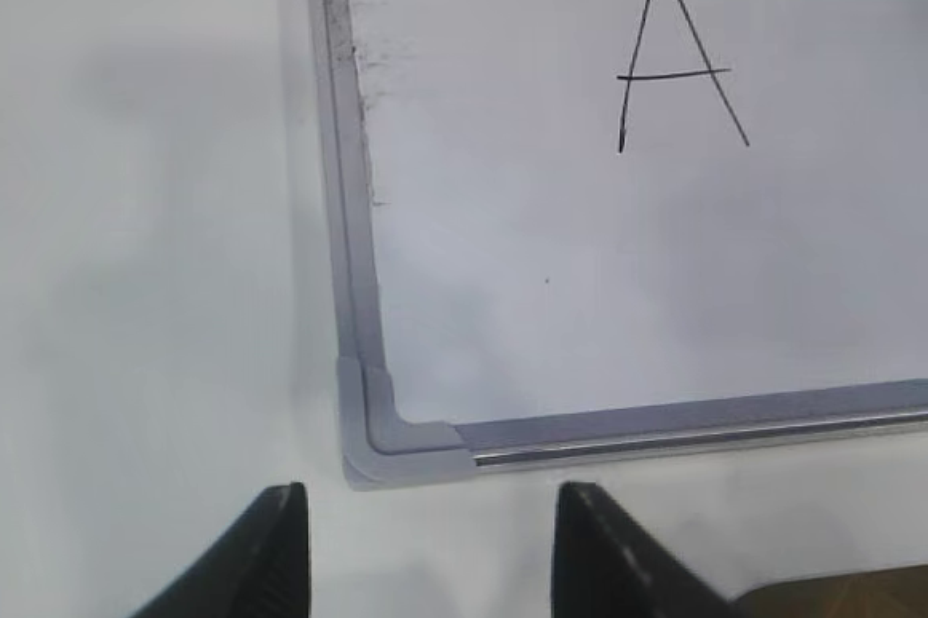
To touch the letter located at <674, 66>, the robot must shift its gripper 10.7 cm to the right, 5.8 cm up and 26.0 cm forward.
